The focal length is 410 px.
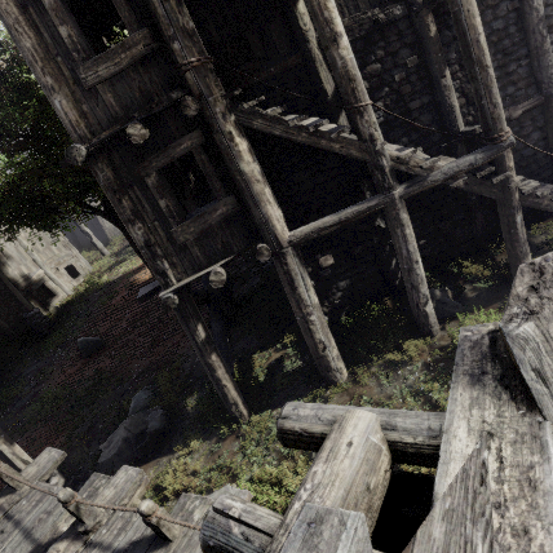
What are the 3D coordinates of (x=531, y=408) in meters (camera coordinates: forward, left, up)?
(1.89, -1.25, -0.65)

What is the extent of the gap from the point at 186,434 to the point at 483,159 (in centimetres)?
875

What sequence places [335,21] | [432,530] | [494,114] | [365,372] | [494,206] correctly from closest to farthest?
[432,530] → [335,21] → [494,114] → [365,372] → [494,206]

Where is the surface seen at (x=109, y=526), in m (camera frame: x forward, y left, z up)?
(5.93, 2.33, -3.53)

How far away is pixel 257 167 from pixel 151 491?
23.2 feet

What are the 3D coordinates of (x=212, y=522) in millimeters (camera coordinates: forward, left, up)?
(2021, 306, -1210)

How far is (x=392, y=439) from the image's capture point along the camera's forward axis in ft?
7.19

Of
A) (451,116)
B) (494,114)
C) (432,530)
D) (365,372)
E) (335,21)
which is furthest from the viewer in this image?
(451,116)

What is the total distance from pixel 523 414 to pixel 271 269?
43.9 feet

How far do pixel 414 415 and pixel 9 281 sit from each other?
24.6 meters

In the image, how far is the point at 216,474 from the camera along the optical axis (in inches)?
331

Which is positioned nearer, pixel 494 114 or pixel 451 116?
pixel 494 114

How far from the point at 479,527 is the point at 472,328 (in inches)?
61.6

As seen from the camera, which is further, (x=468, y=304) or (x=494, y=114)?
(x=468, y=304)

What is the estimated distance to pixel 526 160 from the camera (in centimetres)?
1003

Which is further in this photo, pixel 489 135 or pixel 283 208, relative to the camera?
pixel 283 208

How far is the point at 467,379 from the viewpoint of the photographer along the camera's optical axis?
2.31 meters

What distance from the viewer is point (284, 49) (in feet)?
29.0

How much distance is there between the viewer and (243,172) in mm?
7379

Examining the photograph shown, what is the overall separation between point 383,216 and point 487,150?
3017 mm

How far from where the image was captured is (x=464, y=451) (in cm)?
184

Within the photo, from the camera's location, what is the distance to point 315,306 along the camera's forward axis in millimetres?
8403

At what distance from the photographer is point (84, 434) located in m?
12.1
